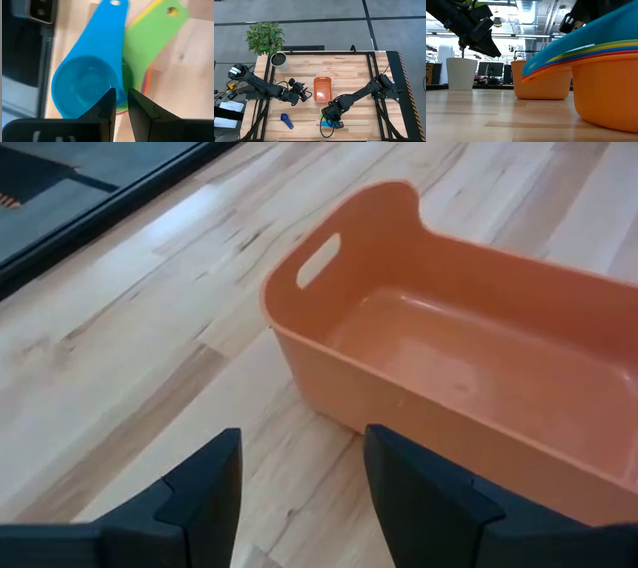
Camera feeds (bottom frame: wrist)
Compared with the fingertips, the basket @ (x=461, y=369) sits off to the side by 4.6 inches right.
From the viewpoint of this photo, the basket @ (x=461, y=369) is 10.2 inches away.
